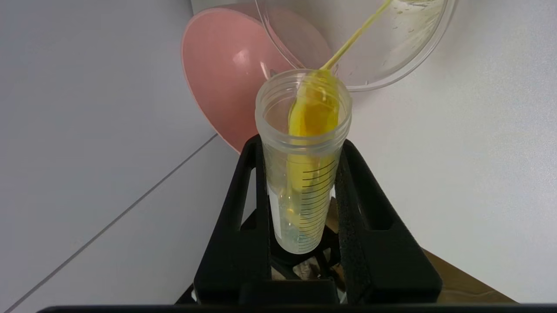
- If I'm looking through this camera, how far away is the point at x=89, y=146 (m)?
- 0.282 m.
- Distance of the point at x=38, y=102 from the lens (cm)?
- 22.8 cm.
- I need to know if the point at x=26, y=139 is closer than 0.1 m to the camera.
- No.
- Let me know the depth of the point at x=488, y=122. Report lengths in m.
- 0.206 m.
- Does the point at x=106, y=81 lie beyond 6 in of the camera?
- Yes.
